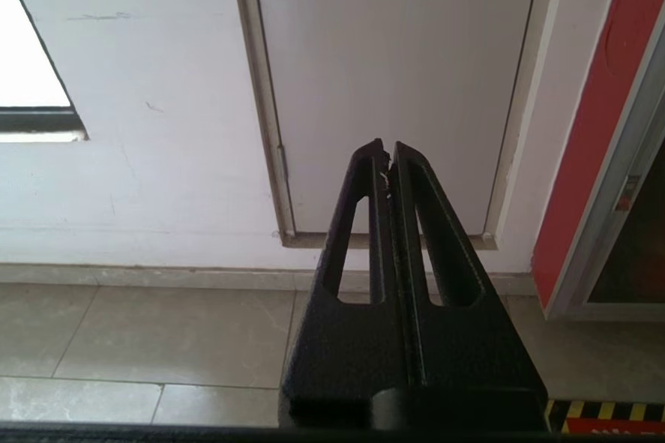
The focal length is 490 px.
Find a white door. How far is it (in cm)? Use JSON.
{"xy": [396, 53], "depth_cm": 97.5}
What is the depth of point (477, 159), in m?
1.139
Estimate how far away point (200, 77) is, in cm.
100.2
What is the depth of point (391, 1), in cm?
90.5
